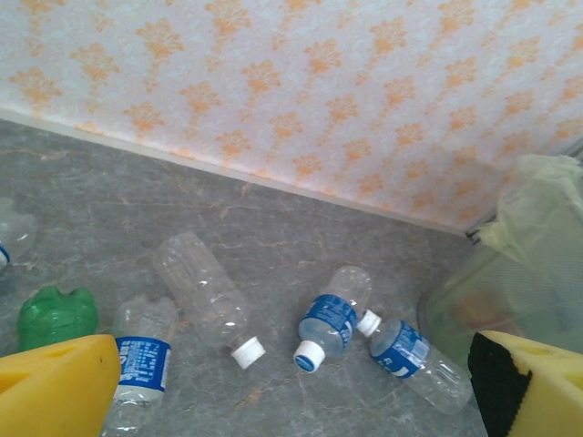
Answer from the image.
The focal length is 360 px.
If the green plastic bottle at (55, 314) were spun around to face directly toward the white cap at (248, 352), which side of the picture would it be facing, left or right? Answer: right
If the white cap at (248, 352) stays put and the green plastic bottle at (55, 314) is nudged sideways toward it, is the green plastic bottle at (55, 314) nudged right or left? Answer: right
